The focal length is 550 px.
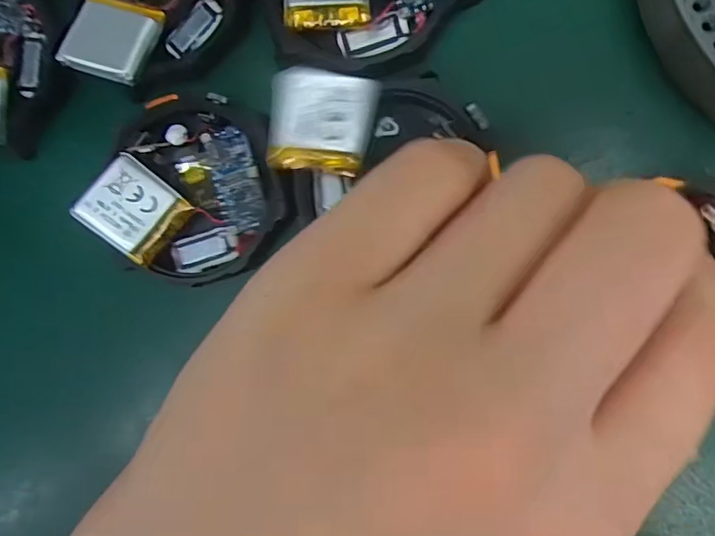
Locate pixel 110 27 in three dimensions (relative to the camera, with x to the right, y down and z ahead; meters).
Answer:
(-0.063, -0.062, 0.141)

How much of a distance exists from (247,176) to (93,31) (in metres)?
0.053

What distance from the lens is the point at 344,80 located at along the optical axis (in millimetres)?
130

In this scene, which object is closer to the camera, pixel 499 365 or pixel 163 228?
pixel 499 365

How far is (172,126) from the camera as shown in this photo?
0.487 feet

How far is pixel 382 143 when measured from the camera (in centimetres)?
14.1

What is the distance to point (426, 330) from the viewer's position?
0.083m

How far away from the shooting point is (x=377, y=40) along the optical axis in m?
0.139

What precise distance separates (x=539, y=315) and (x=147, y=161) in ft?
0.362

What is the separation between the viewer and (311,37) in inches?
5.52

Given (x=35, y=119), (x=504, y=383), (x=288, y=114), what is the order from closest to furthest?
(x=504, y=383) → (x=288, y=114) → (x=35, y=119)

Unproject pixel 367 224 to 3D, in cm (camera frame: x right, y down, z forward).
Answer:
(0.2, -0.7, 9.1)

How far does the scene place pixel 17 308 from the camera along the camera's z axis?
0.147 meters

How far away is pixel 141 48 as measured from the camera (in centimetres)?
14.3

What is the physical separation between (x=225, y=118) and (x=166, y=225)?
0.105 ft

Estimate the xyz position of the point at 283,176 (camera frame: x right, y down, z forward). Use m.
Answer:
(-0.018, -0.023, 0.138)

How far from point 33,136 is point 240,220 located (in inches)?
2.68

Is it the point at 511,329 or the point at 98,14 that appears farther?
the point at 98,14

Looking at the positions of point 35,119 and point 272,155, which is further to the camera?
point 35,119

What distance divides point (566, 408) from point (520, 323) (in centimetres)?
1.3

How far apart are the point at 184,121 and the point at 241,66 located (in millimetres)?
21

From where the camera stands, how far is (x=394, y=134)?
0.143 meters

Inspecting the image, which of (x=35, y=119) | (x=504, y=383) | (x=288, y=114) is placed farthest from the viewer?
(x=35, y=119)
